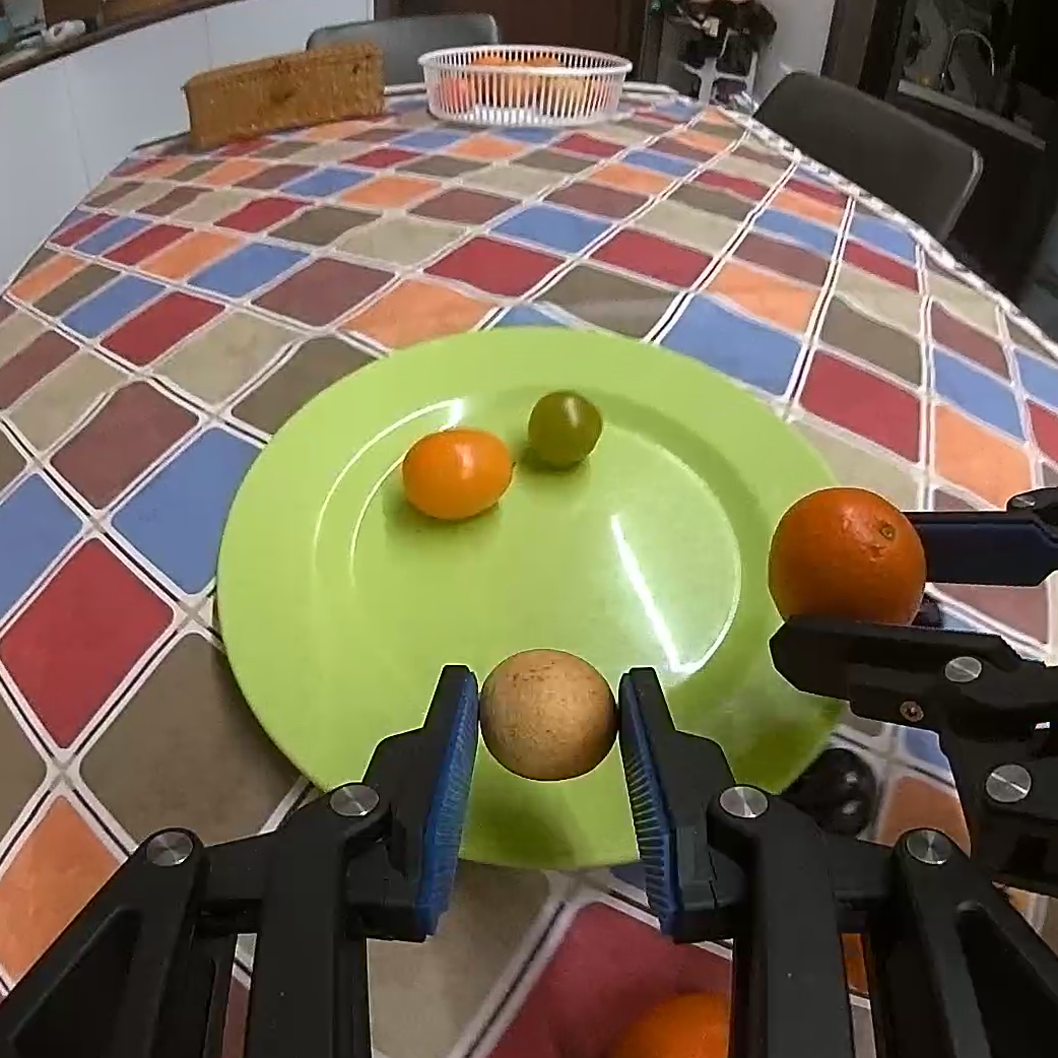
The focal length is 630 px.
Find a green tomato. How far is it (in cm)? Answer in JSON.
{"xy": [563, 430], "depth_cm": 21.9}
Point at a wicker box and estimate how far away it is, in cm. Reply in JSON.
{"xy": [320, 86], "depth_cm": 57.7}
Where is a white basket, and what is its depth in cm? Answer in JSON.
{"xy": [529, 86], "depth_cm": 57.5}
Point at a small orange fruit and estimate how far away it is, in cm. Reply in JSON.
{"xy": [845, 553], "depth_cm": 11.8}
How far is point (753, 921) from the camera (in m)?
0.06
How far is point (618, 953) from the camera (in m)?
0.13
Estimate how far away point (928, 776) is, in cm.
16.2
